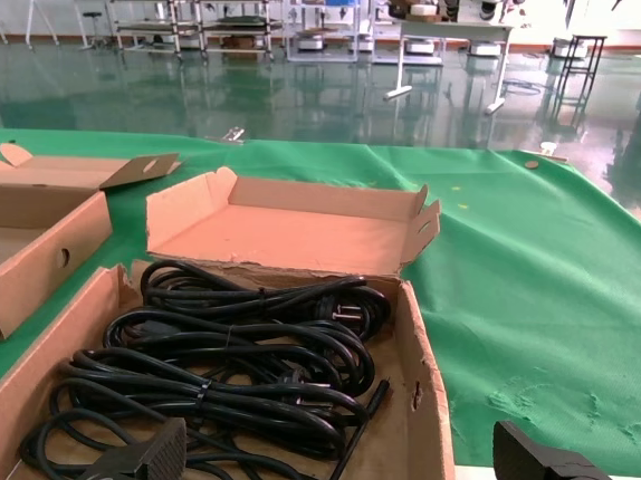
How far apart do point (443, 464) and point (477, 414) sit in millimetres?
93

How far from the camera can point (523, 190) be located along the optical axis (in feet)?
1.918

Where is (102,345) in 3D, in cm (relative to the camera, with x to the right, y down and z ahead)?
(-17.0, 8.2, 33.7)

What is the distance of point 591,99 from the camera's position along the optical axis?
10.646 feet

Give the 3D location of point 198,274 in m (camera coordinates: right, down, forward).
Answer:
(-0.100, 0.028, 0.358)

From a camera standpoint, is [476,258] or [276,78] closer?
[476,258]

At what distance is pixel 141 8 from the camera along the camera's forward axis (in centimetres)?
470.6

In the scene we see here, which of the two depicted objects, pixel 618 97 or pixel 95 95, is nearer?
pixel 618 97

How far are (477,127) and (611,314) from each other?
2.737 meters

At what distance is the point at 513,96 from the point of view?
10.924ft

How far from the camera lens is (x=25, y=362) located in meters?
0.257

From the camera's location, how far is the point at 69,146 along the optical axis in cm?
73.0

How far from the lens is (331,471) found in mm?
250

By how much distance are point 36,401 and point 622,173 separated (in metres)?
2.693

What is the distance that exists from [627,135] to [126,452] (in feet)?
11.001

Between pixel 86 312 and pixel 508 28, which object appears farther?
pixel 508 28

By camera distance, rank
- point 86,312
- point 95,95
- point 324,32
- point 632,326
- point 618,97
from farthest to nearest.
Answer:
point 324,32, point 95,95, point 618,97, point 632,326, point 86,312

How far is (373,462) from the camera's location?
0.254m

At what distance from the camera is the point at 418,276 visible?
16.47 inches

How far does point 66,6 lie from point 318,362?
5.801 m

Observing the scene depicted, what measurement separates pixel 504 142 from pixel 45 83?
3.866 metres

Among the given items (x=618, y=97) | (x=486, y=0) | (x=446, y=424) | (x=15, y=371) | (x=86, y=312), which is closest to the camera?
(x=446, y=424)

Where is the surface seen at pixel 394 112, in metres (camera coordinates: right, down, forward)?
(0.532, -0.916, 3.151)
